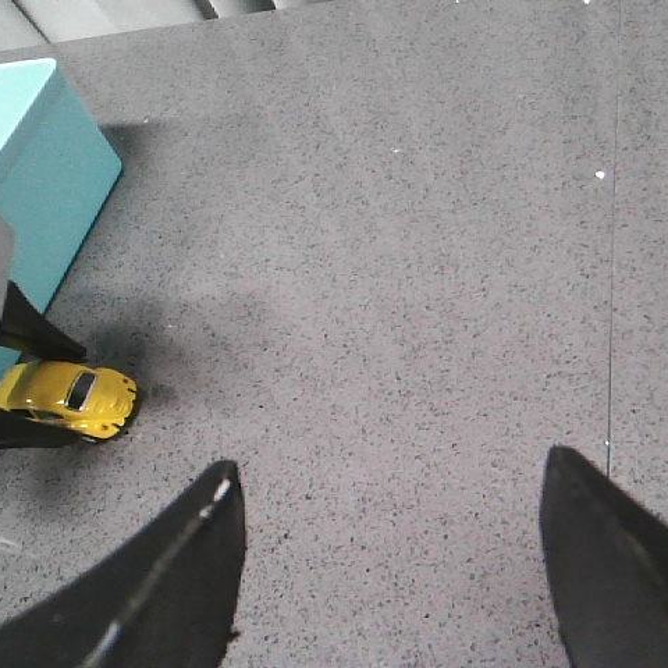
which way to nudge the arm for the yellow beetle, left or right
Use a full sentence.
Relative to my fingers, the yellow beetle is on my left.
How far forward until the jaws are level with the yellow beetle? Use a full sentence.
The along-axis distance from the fingertips to the yellow beetle works out to 276 mm.
